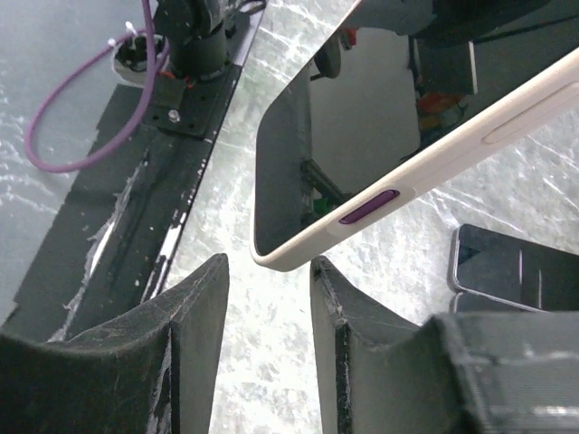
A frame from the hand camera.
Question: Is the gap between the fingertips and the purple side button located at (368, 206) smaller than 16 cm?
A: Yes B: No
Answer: A

